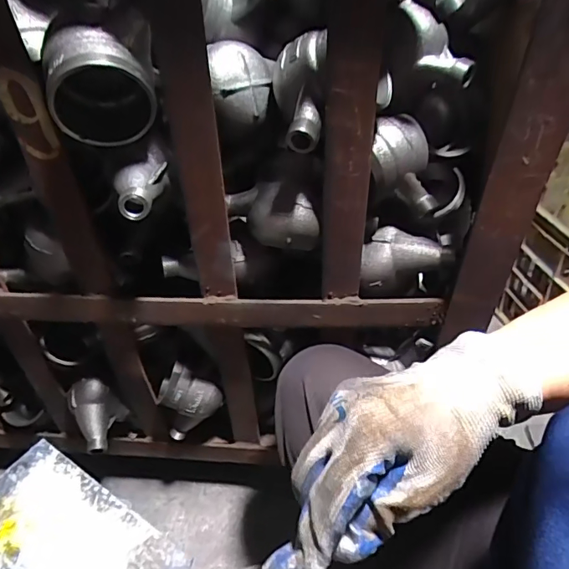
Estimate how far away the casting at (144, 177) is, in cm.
40.5
